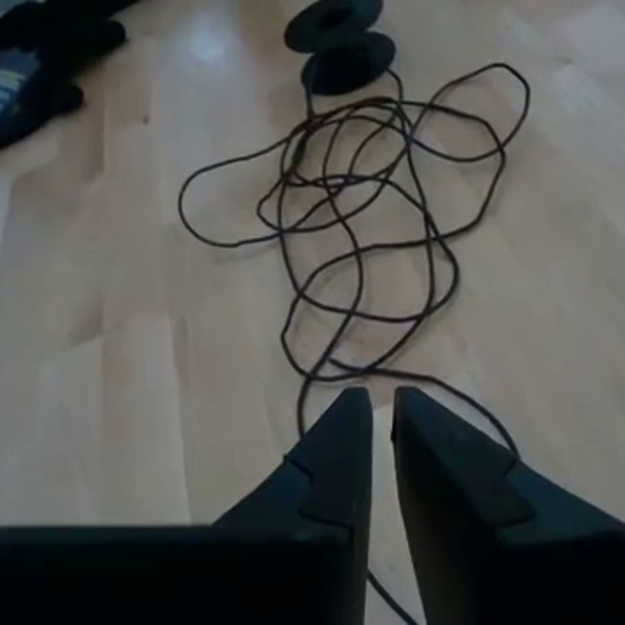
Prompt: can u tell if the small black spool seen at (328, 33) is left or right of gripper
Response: Pretty sure it's left.

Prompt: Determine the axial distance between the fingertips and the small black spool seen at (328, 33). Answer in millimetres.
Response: The small black spool seen at (328, 33): 300 mm.

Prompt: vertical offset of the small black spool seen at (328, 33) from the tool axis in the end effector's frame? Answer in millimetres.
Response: Move the gripper 97 mm up.

